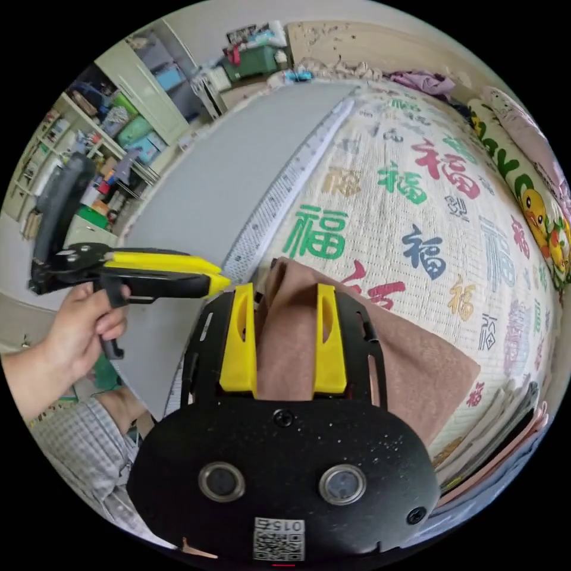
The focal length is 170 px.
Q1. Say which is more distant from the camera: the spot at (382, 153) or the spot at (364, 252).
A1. the spot at (382, 153)

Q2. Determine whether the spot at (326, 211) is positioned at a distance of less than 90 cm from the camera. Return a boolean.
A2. true

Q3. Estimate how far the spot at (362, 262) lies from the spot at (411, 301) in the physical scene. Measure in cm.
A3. 12.7 cm

